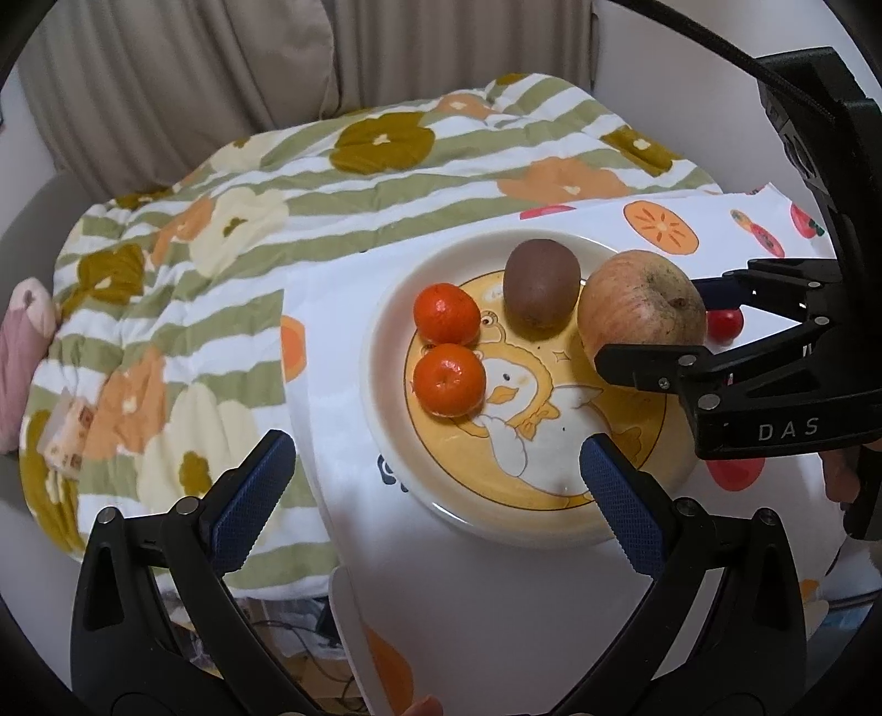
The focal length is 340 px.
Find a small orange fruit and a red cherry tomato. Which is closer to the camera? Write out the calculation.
Small orange fruit: at (448, 376), depth ≈ 16.2 cm
Red cherry tomato: at (724, 324), depth ≈ 18.4 cm
Comparison: 16.2 < 18.4
Closer to the camera: small orange fruit
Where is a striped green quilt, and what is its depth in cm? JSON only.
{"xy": [182, 349], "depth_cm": 48.3}
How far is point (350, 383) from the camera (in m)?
0.202
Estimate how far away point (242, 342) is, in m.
0.475
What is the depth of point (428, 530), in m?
0.150
